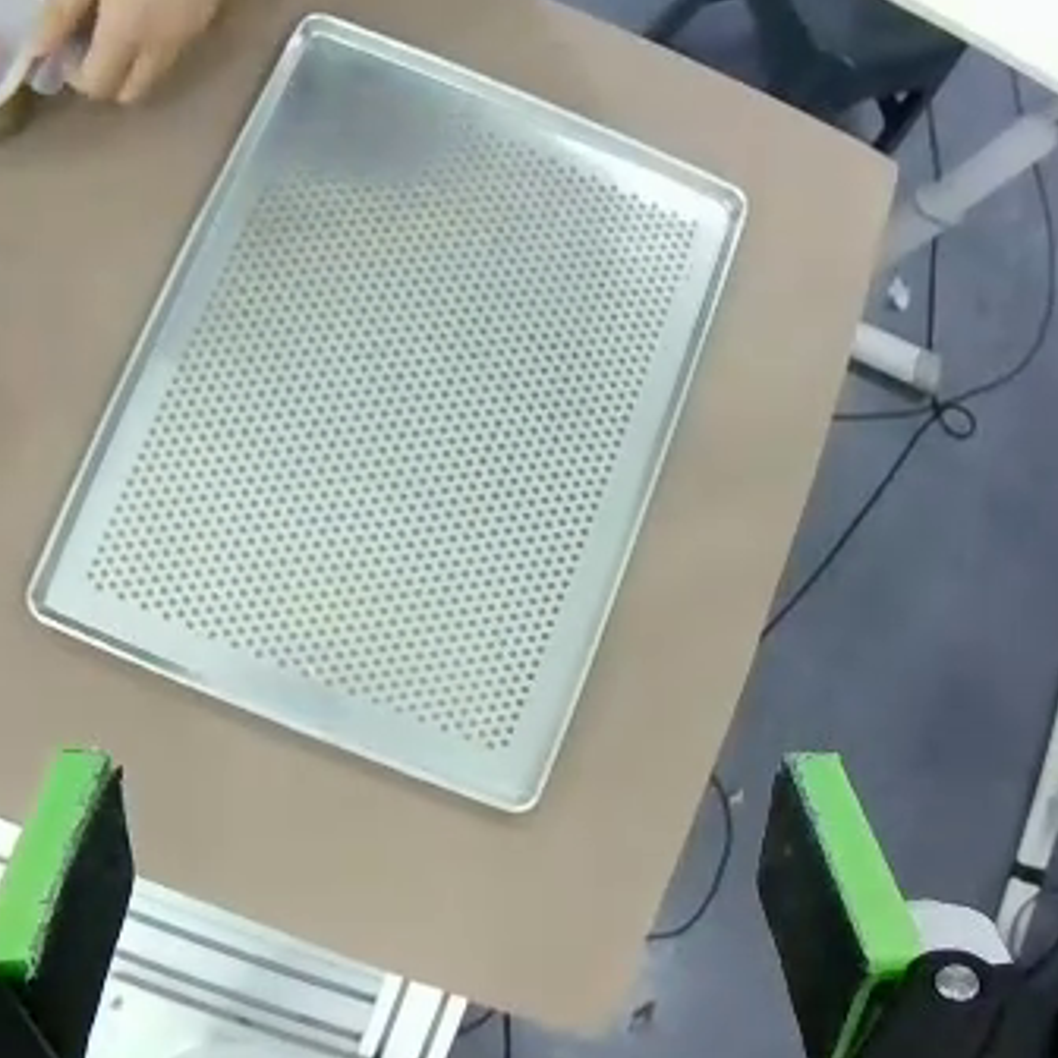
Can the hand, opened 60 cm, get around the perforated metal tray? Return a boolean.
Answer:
true
